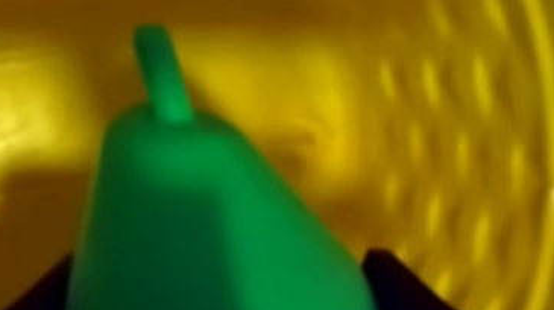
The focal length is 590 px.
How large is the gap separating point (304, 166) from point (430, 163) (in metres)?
0.046

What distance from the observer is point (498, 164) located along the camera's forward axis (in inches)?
6.32

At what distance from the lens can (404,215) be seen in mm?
196

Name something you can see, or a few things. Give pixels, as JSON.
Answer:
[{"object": "pear", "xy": [210, 263]}]

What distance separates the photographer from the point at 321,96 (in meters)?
0.202

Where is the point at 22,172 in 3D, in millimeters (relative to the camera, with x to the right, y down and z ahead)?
(-80, 6, 174)

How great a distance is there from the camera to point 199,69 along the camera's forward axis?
0.614 ft

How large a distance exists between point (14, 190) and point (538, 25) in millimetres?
159

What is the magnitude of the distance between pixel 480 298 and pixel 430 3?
0.089m

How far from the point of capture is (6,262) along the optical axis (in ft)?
0.581

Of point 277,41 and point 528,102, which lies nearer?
point 528,102

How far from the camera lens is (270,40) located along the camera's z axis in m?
0.192

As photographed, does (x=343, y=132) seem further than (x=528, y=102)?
Yes

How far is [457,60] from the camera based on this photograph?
15.6cm

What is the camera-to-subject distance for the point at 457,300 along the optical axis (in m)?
0.177

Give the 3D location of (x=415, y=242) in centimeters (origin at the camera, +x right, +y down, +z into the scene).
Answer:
(4.6, 2.9, 19.3)
